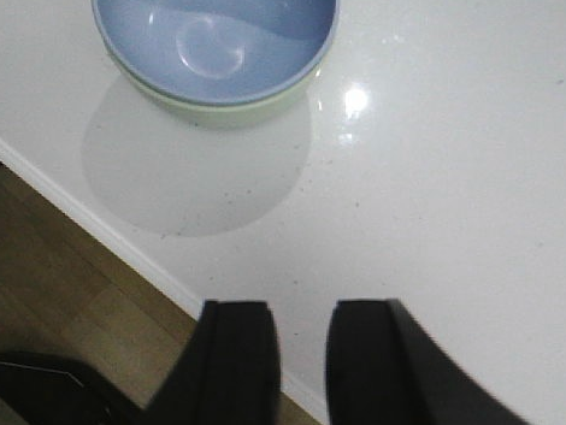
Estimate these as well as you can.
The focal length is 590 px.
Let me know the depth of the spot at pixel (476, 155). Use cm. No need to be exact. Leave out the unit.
37
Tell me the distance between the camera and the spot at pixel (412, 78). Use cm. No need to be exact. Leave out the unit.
39
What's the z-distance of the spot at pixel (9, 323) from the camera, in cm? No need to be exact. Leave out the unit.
114
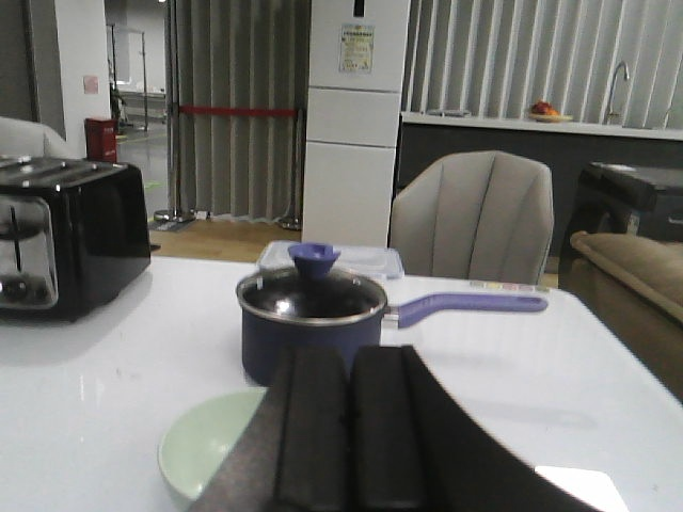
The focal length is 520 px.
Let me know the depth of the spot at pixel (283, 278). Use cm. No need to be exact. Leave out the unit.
61
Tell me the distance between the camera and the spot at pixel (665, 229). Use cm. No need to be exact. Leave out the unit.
176
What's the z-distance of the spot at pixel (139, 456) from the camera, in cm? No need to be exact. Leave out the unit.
46
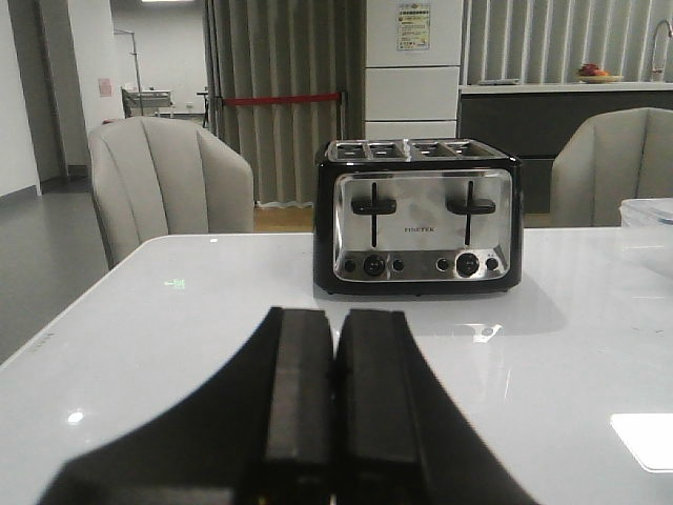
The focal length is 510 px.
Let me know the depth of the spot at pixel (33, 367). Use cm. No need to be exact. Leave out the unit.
51
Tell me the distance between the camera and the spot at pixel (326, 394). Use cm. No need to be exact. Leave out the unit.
9
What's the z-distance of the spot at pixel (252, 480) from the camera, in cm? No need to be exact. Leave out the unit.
7
